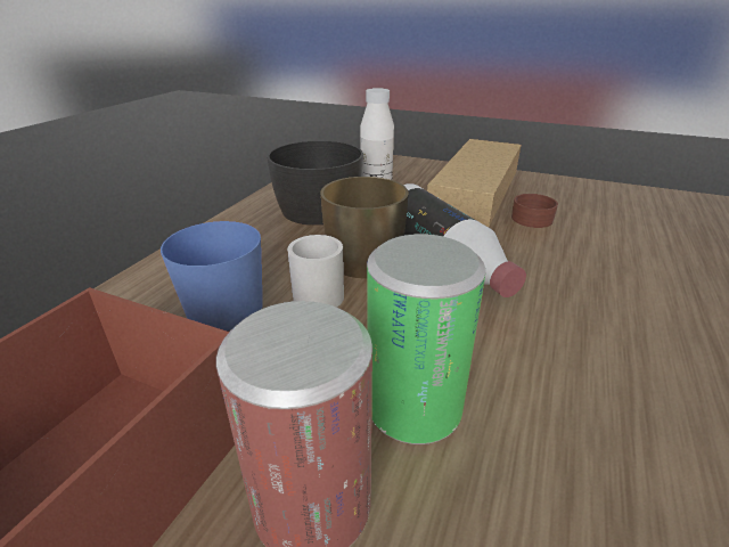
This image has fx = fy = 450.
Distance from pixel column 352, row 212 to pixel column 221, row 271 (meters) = 0.131 m
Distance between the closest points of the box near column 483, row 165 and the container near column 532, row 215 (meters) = 0.019 m
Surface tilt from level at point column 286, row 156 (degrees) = 88 degrees
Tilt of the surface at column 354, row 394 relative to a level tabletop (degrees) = 90 degrees
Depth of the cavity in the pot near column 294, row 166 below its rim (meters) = 0.071 m
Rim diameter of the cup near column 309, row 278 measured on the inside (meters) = 0.041 m
